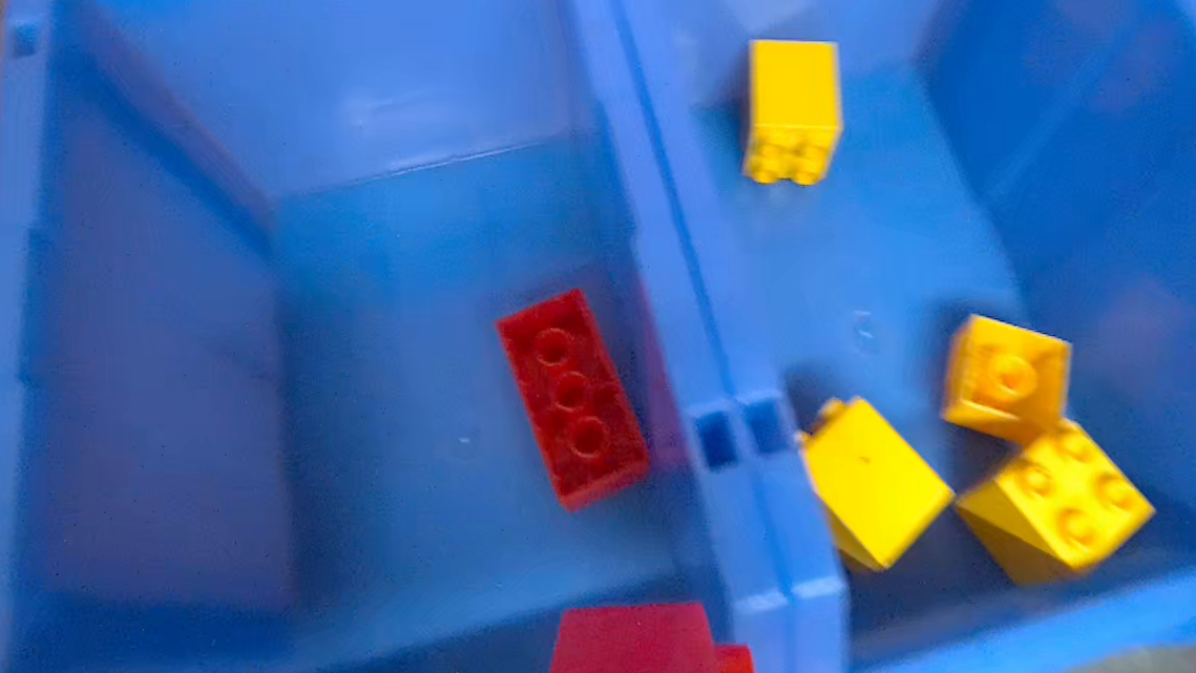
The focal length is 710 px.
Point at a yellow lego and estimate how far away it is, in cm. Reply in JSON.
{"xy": [798, 108], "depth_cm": 26.7}
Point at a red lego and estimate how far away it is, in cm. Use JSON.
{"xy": [574, 397], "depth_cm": 24.2}
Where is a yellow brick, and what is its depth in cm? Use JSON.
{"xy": [1057, 507], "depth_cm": 20.7}
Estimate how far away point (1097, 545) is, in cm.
20.3
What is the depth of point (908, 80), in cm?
30.9
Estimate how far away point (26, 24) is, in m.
0.183
